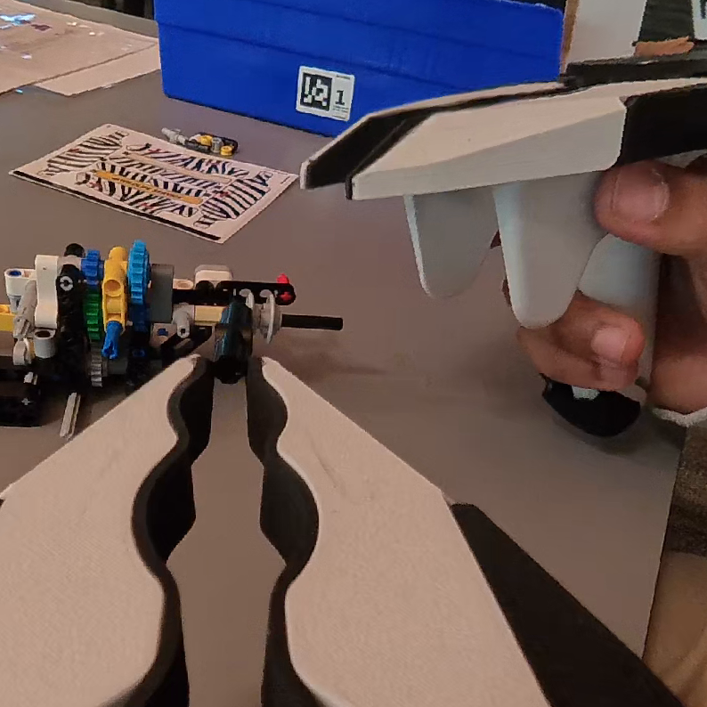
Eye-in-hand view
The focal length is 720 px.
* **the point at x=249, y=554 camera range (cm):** 22.3
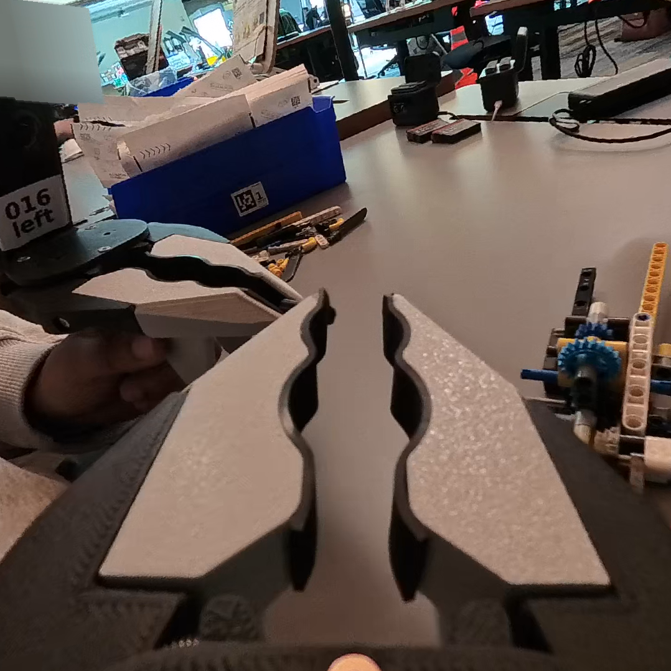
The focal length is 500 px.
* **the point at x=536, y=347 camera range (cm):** 28.3
